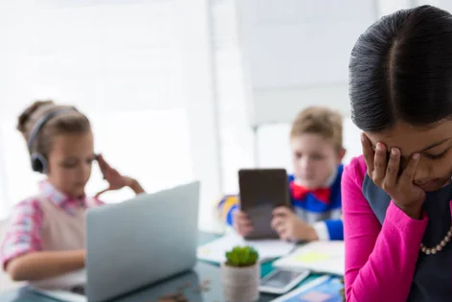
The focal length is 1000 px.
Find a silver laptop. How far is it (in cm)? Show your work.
Pixel: (134, 246)
Opposite edges: (56, 298), (197, 200)
Size in the image = sqrt((197 - 56)^2 + (298 - 200)^2) = 172 px
Real size: about 35.2 cm
Depth = focal length * real size / size in the image = 1000 * 35.2 / 172 = 204.7 cm
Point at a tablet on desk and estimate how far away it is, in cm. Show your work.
Pixel: (262, 198)
Opposite edges: (259, 239), (264, 169)
Size in the image = sqrt((264 - 259)^2 + (239 - 169)^2) = 70 px
Real size: about 16.4 cm
Depth = focal length * real size / size in the image = 1000 * 16.4 / 70 = 234.3 cm
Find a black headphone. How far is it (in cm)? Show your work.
Pixel: (33, 134)
Opposite edges: (33, 170), (53, 110)
Size in the image = sqrt((53 - 33)^2 + (170 - 110)^2) = 63 px
Real size: about 13.9 cm
Depth = focal length * real size / size in the image = 1000 * 13.9 / 63 = 220.6 cm
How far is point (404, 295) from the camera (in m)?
1.54
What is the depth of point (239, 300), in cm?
195.9
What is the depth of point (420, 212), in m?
1.53
